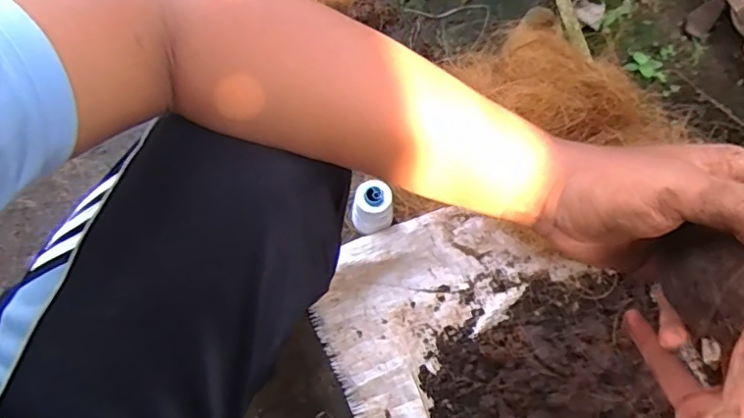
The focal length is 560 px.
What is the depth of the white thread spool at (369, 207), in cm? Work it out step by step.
Edges: (371, 179), (370, 234)
Physical size ~ 7.8 cm
Apparent size = sqrt((371 - 370)**2 + (234 - 179)**2) = 55 px
Depth = focal length * physical size / apparent size = 560 * 7.8 / 55 = 79.4 cm
